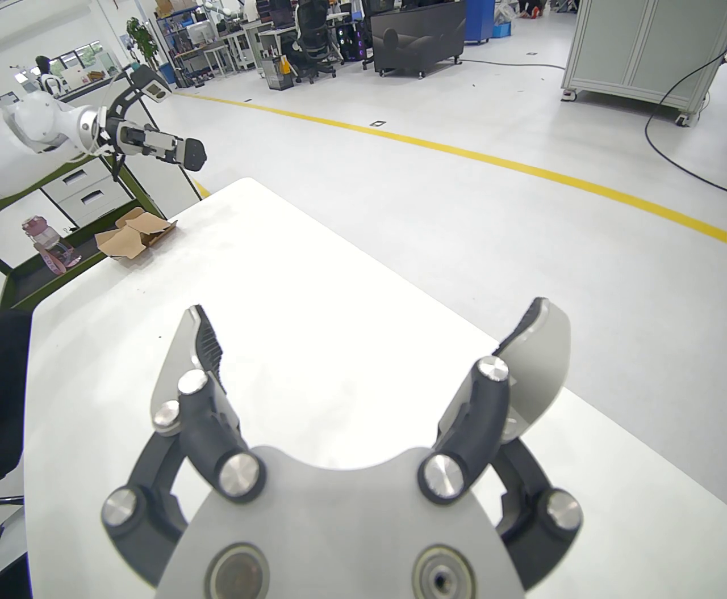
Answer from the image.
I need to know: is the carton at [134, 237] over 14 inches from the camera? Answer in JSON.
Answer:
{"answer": true}
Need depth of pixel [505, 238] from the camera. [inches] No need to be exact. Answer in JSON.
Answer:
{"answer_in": 50}
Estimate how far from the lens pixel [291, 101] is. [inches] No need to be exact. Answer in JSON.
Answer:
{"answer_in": 125}
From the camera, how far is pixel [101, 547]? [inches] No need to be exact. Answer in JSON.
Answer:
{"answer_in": 10}
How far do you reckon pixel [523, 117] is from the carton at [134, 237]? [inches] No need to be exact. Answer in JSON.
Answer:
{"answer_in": 104}
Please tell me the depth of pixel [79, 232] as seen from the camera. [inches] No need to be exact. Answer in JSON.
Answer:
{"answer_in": 37}
